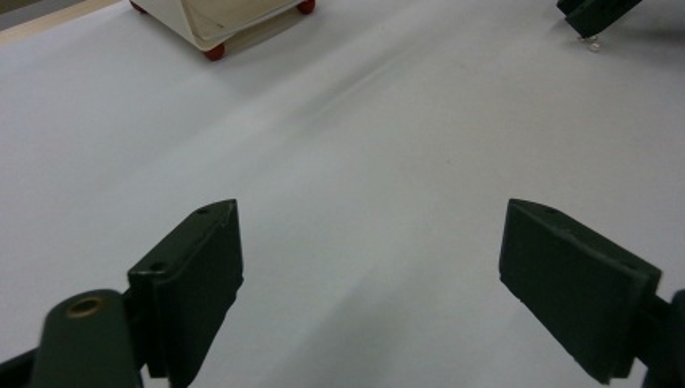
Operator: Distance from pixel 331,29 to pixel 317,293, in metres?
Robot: 0.233m
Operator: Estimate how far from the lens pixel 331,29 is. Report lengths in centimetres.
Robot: 29.7cm
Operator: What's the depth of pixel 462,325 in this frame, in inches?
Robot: 5.5in
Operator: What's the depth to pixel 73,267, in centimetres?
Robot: 16.5cm
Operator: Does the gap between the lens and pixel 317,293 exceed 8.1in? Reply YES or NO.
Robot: NO
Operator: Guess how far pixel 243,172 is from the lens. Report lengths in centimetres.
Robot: 19.9cm
